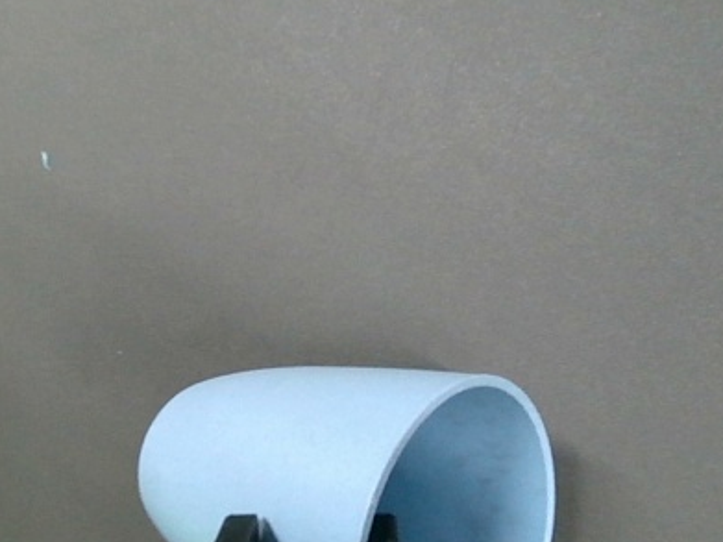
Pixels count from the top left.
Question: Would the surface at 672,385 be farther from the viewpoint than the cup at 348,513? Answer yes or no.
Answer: yes

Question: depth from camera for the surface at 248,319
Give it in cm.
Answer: 25.9 centimeters

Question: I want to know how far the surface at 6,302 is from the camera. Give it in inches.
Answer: 12.1 inches

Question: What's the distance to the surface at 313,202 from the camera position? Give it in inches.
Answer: 10.0 inches

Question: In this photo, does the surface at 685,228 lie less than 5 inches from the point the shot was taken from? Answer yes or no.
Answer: no

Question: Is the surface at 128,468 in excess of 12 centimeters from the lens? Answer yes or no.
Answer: yes

